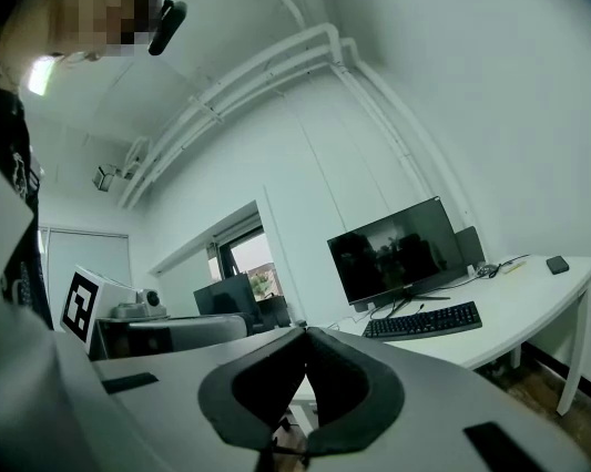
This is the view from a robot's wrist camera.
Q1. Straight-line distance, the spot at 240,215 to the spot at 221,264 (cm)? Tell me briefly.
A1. The distance separating the spot at 240,215 and the spot at 221,264 is roughly 62 cm.

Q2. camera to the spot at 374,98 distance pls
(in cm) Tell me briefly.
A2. From where the picture was taken, the spot at 374,98 is about 108 cm away.

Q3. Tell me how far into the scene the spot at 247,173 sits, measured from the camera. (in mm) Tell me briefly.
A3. Looking through the camera, the spot at 247,173 is about 1479 mm away.

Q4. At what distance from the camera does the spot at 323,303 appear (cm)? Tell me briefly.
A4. In this image, the depth of the spot at 323,303 is roughly 107 cm.

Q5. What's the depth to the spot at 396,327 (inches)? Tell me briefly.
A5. The z-distance from the camera to the spot at 396,327 is 21 in.

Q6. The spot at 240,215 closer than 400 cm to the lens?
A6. yep

